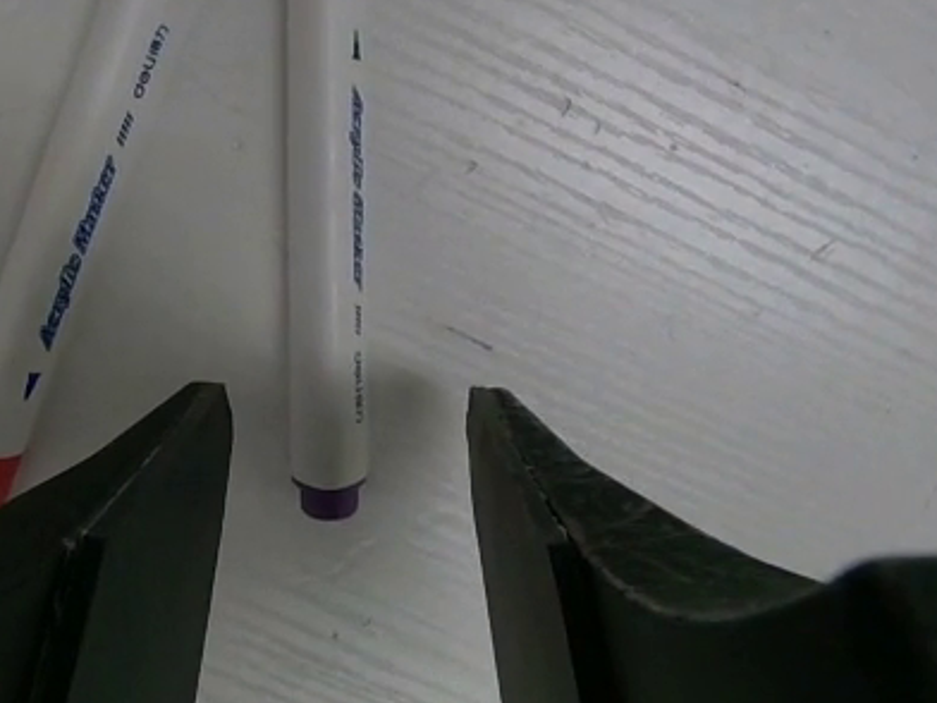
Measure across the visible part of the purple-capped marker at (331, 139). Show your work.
Real size ≈ 1.3 cm
Edge pixels: (285, 139), (364, 139)
Apparent size = 364 − 285 = 79 px
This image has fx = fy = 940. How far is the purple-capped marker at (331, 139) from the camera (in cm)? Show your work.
Distance from the camera = focal length × real size ÷ apparent size = 940 × 1.3 ÷ 79 = 15.5 cm
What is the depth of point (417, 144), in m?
0.16
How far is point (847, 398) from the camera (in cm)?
17.4
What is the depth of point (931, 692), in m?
0.03
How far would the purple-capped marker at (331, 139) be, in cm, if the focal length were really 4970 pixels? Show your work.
Distance from the camera = focal length × real size ÷ apparent size = 4970 × 1.3 ÷ 79 = 81.8 cm
